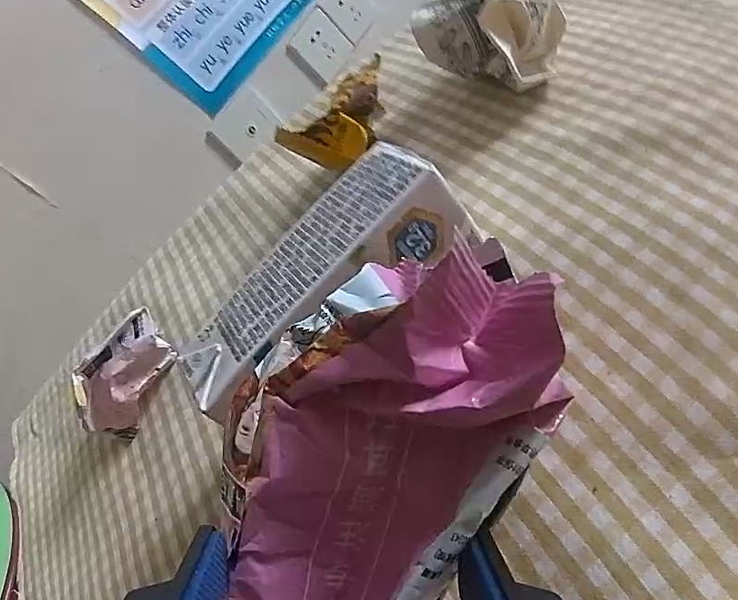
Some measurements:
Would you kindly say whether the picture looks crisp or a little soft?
A little soft
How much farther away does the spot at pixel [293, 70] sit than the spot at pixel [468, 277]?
614 millimeters
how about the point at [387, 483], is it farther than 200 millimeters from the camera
no
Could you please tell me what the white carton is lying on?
A checkered tablecloth
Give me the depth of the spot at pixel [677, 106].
202 millimeters
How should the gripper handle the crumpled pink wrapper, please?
Grip it gently, as it may tear.
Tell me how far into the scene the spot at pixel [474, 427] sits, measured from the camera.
95 millimeters
